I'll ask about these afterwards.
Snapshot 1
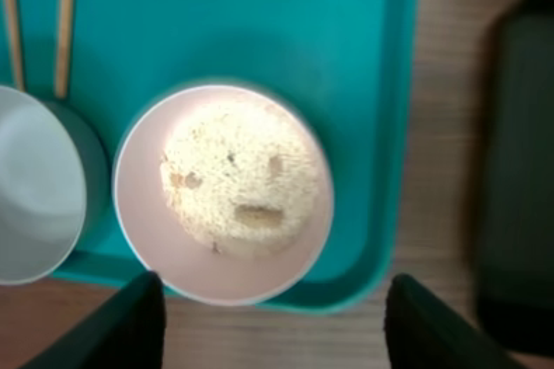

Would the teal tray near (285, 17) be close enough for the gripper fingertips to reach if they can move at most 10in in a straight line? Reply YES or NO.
YES.
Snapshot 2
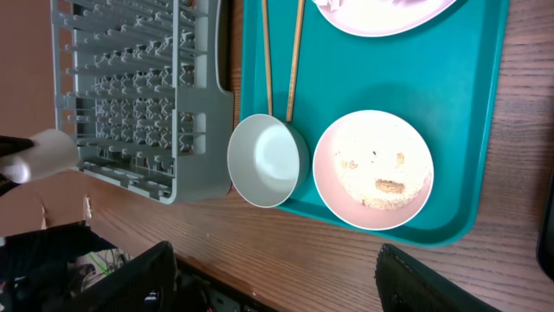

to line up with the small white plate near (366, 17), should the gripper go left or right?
right
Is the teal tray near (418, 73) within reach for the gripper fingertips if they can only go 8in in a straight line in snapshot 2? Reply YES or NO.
NO.
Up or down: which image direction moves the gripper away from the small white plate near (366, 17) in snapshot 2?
down
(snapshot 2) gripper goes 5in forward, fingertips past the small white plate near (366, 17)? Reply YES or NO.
NO.
